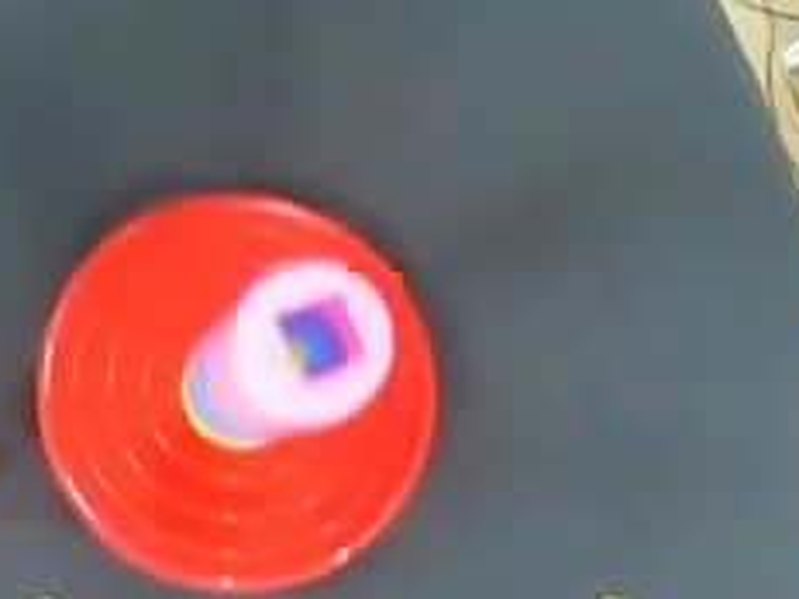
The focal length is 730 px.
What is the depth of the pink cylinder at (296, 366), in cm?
16.0
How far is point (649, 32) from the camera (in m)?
0.399
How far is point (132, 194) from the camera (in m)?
0.318
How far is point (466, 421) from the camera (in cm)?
34.2
